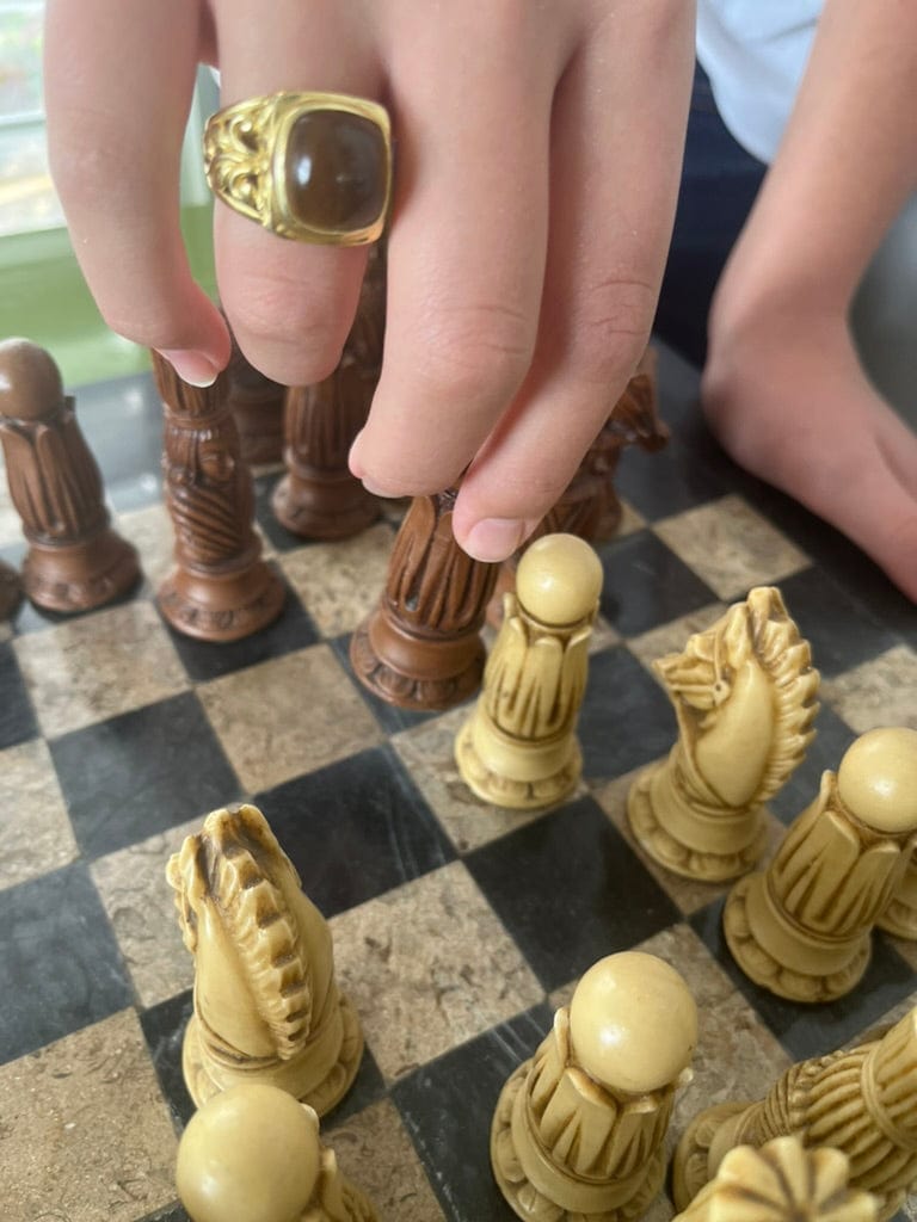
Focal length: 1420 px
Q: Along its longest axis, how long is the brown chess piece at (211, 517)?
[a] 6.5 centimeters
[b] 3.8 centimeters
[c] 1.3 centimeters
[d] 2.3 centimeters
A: [a]
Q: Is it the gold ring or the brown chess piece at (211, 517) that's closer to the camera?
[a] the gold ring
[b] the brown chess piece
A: [a]
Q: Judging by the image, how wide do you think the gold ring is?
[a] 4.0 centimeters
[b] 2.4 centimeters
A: [b]
